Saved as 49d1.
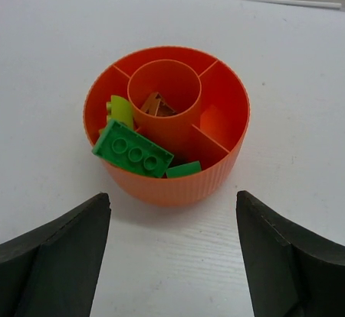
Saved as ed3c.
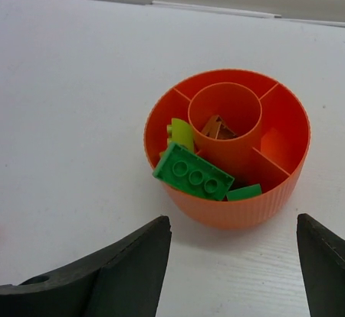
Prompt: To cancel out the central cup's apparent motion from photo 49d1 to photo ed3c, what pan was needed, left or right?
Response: right

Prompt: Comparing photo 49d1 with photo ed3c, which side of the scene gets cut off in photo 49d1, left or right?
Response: left

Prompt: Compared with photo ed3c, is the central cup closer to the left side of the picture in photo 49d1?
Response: yes

